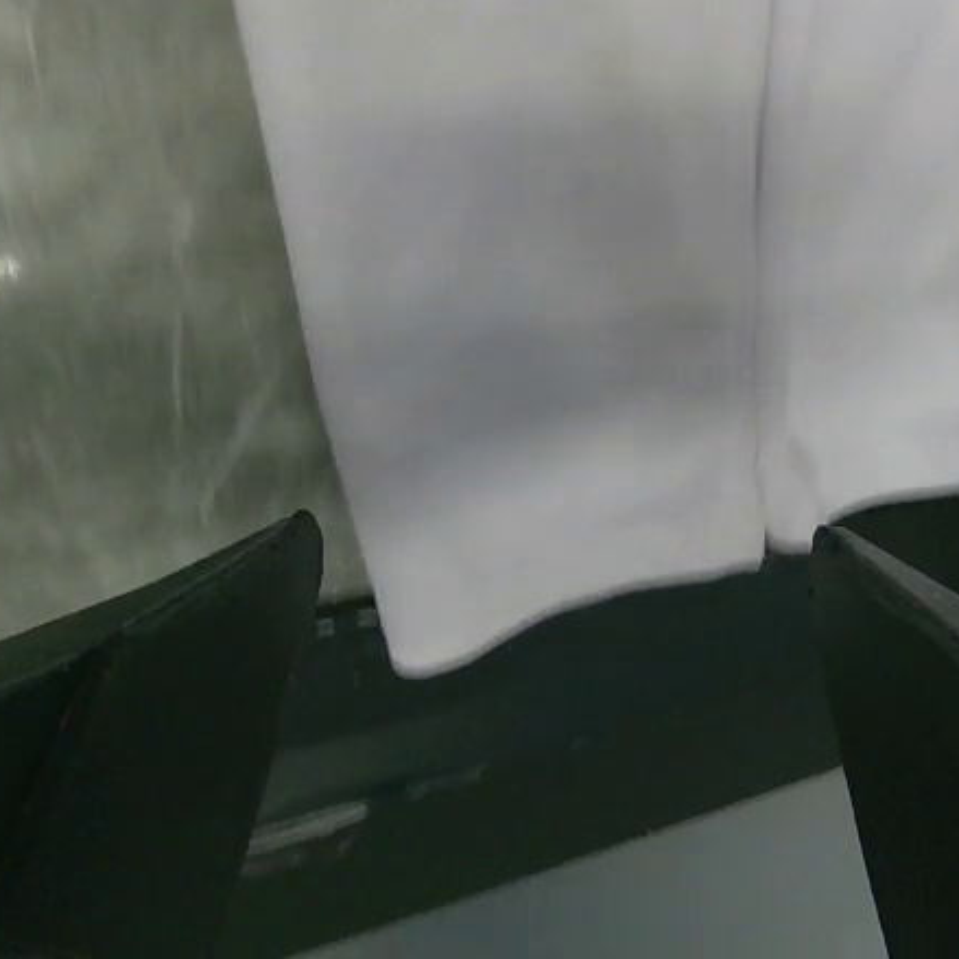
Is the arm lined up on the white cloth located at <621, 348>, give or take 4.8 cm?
yep
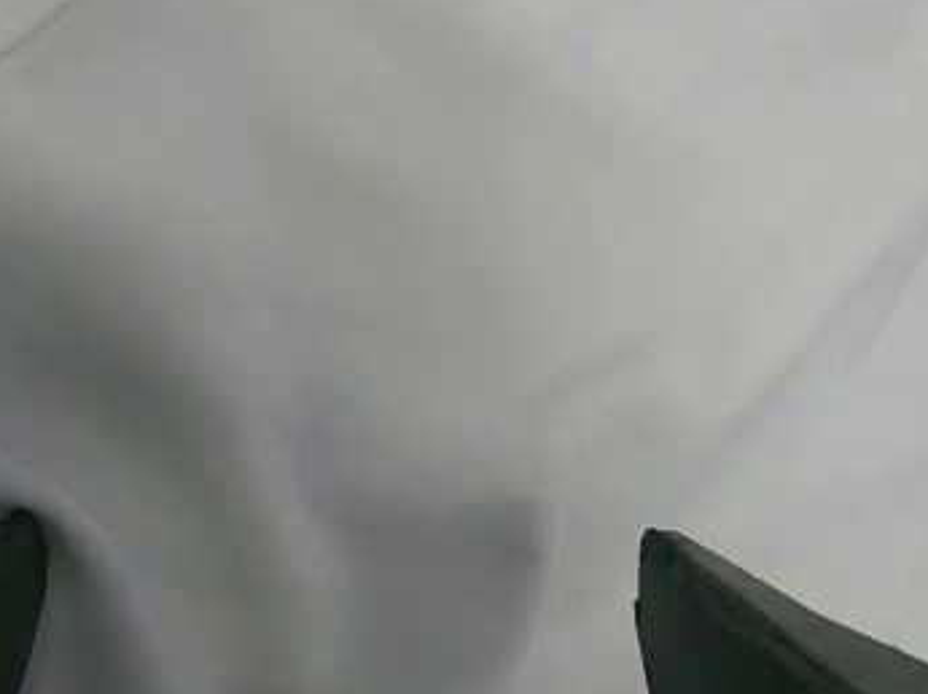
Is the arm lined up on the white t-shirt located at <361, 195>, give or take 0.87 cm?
nope
